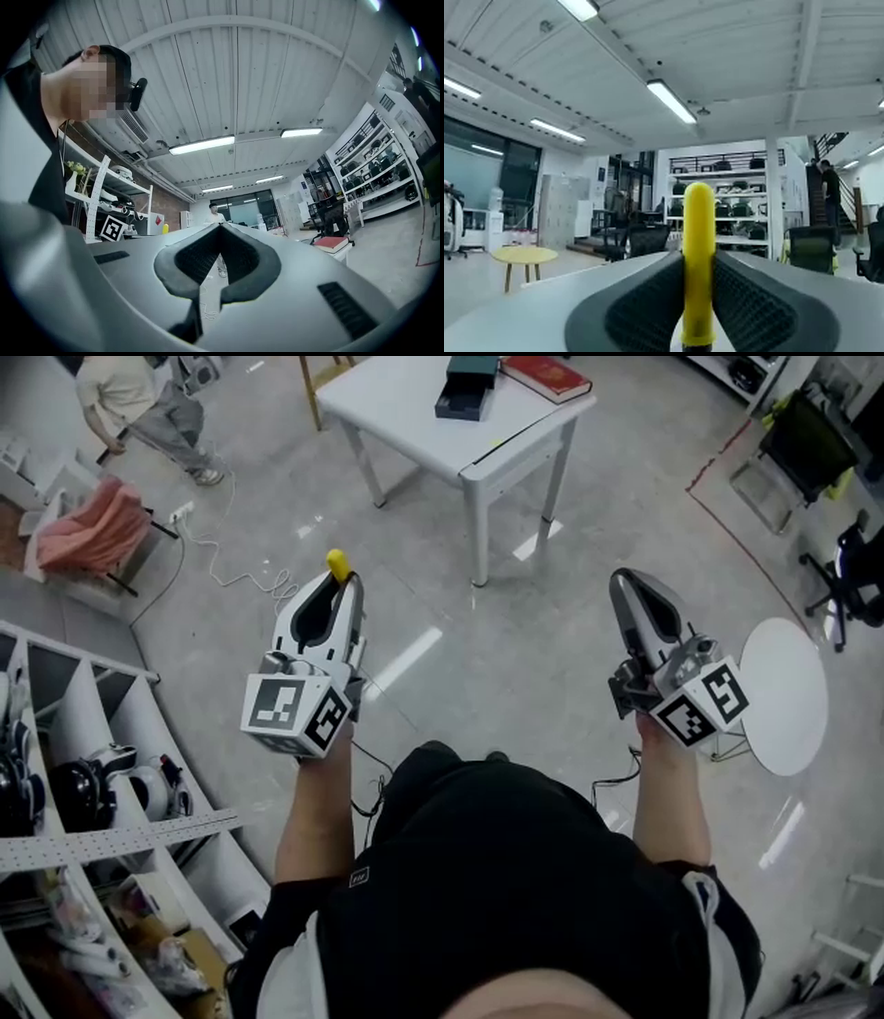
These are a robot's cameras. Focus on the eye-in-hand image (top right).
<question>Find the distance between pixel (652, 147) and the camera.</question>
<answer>About 529 centimetres.</answer>
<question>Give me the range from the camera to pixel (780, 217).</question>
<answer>About 339 centimetres.</answer>
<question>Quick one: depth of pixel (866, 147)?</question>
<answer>About 416 centimetres.</answer>
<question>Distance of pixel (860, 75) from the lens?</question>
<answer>About 186 centimetres.</answer>
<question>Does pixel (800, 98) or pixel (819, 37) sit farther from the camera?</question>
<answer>Pixel (800, 98).</answer>
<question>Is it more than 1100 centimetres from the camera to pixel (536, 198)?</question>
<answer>No.</answer>
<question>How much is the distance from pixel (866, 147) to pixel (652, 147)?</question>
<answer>About 616 centimetres.</answer>
